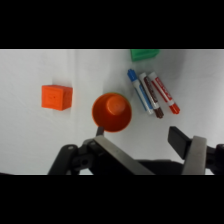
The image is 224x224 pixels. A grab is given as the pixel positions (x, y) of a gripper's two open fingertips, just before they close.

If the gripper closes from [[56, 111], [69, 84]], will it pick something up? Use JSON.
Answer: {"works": true}

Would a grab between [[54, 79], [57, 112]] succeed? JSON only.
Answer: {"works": true}

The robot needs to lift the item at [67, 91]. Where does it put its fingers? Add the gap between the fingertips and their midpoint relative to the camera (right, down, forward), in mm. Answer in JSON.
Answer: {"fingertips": [[52, 109], [66, 83]], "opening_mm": 86, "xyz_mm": [-144, -44, 329]}

